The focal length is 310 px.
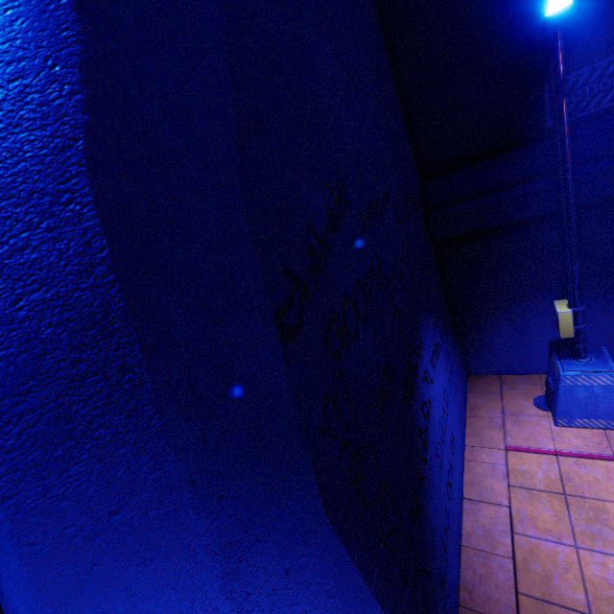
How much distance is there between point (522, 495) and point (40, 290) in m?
6.30

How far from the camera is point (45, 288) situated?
0.75 meters

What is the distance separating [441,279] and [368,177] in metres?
3.52

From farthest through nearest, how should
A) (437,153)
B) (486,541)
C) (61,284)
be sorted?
(437,153), (486,541), (61,284)

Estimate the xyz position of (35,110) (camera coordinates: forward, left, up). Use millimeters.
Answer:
(751, 663, 480)

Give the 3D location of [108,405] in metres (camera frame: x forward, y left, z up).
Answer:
(0.80, 0.51, -0.25)

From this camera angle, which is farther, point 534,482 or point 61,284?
point 534,482

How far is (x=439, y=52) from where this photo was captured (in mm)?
4875

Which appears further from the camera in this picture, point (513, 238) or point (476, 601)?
point (513, 238)

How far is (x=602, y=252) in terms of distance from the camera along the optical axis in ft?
16.3

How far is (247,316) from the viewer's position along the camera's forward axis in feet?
3.67

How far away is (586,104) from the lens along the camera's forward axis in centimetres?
449

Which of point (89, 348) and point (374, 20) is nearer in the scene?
point (89, 348)

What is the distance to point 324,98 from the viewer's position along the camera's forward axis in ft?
8.94

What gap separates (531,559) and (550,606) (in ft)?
1.55

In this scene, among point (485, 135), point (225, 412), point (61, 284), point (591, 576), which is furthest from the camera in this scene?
point (485, 135)

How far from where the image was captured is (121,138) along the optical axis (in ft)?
2.70

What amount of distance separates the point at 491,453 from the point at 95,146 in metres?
6.72

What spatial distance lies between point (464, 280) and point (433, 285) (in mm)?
1173

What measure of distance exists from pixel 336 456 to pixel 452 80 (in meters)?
5.92

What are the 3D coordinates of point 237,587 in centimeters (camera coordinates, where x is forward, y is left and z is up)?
(93, 21, -85)

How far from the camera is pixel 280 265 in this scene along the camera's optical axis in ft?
6.09

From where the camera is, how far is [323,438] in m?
1.98
